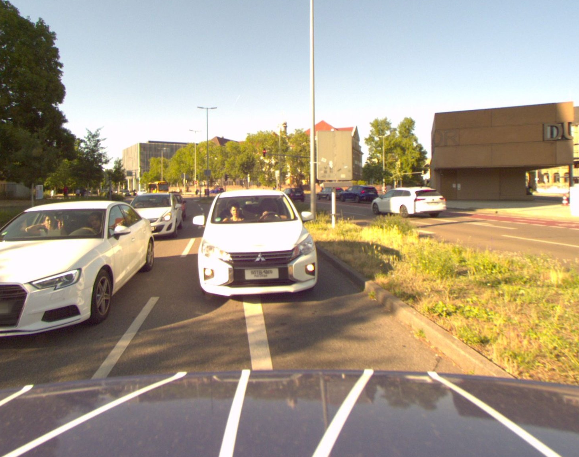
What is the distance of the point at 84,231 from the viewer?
6.23 m

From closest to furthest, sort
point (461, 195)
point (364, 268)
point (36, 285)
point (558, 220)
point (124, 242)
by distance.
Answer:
point (36, 285), point (124, 242), point (364, 268), point (558, 220), point (461, 195)

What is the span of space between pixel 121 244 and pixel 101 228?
1.23ft

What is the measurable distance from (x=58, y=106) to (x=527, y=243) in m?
38.8

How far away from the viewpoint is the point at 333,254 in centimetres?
812

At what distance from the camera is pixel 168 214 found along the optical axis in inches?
436

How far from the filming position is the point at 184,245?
10.6 metres

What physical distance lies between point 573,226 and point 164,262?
14794mm

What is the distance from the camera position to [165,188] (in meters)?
76.2

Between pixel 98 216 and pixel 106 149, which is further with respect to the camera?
pixel 106 149

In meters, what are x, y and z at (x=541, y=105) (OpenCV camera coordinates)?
(18.87, -9.49, 29.26)

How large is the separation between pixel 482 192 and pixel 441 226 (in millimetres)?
22646

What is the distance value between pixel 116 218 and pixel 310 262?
121 inches

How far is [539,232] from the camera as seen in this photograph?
13.2 meters

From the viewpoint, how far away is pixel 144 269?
6390 millimetres

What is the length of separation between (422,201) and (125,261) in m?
14.5

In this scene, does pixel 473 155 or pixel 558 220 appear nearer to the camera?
pixel 558 220

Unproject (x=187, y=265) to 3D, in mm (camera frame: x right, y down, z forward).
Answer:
(-2236, 796, 7717)

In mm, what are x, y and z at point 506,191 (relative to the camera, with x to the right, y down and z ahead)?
(18685, -3442, 34265)

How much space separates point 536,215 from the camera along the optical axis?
18.7 meters

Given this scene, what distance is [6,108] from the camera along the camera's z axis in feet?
79.5

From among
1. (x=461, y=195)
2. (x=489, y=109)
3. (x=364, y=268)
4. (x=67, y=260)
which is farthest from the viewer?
(x=461, y=195)

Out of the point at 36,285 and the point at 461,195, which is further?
the point at 461,195
